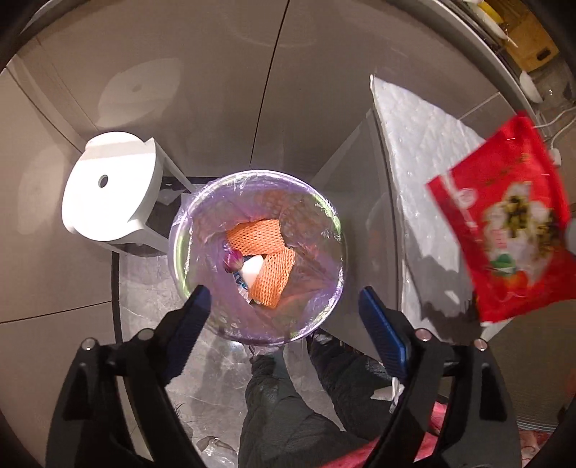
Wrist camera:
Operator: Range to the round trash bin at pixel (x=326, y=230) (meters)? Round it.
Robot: Approximately 0.37 m
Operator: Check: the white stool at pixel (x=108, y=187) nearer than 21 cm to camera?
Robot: No
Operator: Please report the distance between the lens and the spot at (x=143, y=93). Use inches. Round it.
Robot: Approximately 12 in
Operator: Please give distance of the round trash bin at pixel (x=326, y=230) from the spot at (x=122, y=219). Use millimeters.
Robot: Approximately 422 mm
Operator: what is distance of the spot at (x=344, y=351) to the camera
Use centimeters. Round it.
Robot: Approximately 63 cm
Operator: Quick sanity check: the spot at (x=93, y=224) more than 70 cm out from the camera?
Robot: No
